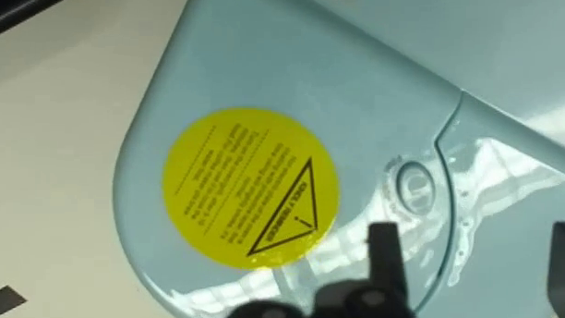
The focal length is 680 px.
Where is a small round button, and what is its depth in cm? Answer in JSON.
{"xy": [416, 184], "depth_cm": 24.2}
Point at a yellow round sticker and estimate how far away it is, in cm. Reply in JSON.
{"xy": [253, 191], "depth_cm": 24.5}
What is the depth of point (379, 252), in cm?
14.8
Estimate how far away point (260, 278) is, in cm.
25.7
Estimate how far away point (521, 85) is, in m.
0.237
